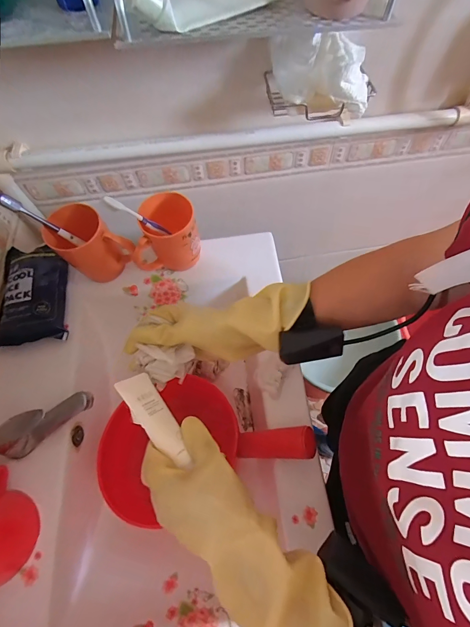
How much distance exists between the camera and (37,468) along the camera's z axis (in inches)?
17.17

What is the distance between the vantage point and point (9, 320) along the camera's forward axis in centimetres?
48.7

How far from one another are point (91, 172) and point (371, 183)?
566mm

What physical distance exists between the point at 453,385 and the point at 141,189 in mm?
591

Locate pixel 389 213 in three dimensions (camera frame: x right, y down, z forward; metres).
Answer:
(0.375, -0.242, 0.724)

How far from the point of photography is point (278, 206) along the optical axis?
0.69 m

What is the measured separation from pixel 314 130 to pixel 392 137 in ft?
0.59

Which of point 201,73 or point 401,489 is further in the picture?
point 201,73

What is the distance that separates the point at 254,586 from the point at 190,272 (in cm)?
42.1

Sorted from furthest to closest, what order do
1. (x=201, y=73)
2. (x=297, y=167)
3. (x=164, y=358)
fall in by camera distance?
(x=297, y=167) → (x=201, y=73) → (x=164, y=358)

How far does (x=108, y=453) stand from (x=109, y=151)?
446mm

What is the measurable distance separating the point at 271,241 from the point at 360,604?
1.588ft

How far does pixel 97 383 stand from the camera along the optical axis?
55.2 cm

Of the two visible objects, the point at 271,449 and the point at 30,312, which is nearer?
the point at 271,449

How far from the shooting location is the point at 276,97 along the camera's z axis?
1.403 feet

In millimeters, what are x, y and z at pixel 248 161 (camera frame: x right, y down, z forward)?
(26, -286, 570)

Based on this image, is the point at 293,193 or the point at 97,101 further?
the point at 293,193

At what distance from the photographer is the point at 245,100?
0.48 metres

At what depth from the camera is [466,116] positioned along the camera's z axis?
1.682ft

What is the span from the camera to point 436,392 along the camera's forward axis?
8.26 inches

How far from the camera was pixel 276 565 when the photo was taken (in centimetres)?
25.7

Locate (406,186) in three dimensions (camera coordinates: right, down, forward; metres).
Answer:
(0.386, -0.287, 0.668)

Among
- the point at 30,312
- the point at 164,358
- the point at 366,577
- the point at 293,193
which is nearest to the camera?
the point at 366,577
